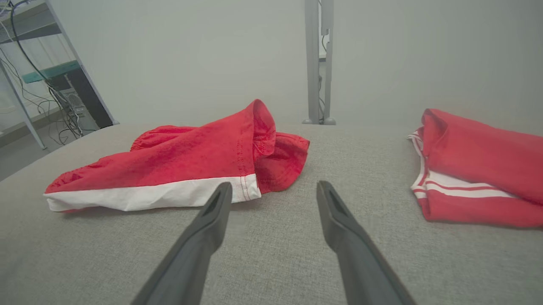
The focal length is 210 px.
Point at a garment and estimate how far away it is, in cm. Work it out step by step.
Position in the image: (181, 160)
Opposite edges: (49, 206), (300, 136)
Span in the image = √((300 - 49)² + (206 - 136)²) = 261 px
Physical span ≈ 33.0 cm
Depth = focal length × physical span / span in the image = 210 × 33.0 / 261 = 26.6 cm
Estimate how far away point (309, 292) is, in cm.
16.4
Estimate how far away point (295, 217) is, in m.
0.22
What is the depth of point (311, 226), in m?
0.21
